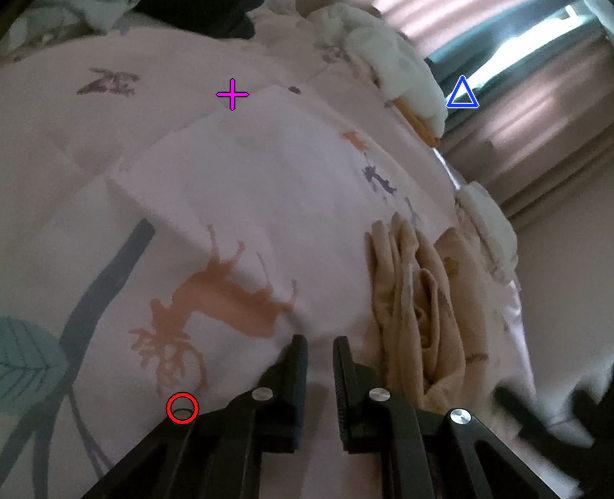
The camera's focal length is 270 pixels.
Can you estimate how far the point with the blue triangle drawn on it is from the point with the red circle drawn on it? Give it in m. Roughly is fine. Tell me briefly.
1.54 m
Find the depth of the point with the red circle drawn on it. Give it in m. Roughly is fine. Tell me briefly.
The depth is 0.06 m.
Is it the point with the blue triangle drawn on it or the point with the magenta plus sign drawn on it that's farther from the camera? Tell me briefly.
The point with the blue triangle drawn on it, it's more distant.
